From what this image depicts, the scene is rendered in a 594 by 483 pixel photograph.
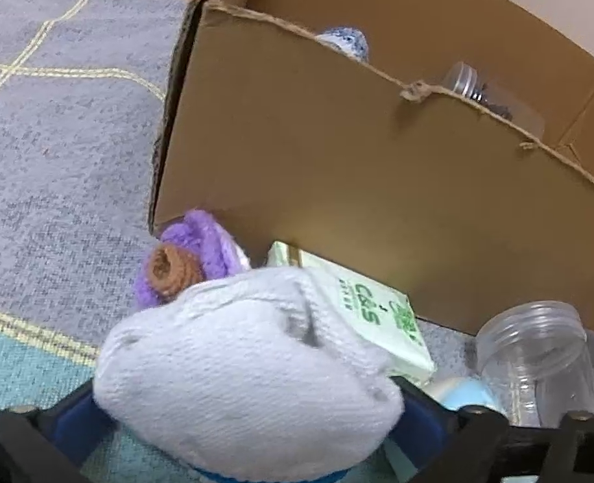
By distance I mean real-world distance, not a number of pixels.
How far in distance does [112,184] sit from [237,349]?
0.390 feet

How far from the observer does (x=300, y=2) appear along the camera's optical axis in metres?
0.31

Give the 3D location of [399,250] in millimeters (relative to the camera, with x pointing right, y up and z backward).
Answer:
(38, -3, -177)

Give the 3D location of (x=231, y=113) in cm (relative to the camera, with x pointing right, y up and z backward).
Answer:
(-1.9, 3.9, -14.1)

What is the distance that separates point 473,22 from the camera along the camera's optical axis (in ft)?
1.00

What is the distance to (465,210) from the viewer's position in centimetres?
15.5

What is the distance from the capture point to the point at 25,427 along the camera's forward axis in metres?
0.08

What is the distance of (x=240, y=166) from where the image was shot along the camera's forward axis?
15.6cm

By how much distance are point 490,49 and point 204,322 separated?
1.027 ft

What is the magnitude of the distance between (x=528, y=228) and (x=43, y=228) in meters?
0.18

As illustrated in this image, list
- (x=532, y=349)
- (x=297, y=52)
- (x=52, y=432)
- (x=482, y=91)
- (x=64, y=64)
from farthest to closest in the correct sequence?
(x=482, y=91), (x=64, y=64), (x=532, y=349), (x=297, y=52), (x=52, y=432)

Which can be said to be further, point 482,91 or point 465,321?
point 482,91

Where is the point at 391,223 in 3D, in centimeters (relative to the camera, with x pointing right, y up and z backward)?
(3.3, 0.6, -16.6)

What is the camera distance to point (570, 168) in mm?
134

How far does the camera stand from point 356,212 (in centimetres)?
16.4

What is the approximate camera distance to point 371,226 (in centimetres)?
16.9

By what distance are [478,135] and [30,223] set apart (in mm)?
162

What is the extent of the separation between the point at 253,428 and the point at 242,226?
3.49 inches

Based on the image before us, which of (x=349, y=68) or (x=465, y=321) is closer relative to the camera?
(x=349, y=68)

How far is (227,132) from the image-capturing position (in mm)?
146

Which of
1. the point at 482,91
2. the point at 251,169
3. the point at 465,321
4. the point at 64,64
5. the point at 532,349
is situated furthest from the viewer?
the point at 482,91

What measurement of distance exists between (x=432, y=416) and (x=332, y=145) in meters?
0.08

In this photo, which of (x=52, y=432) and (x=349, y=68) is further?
(x=349, y=68)
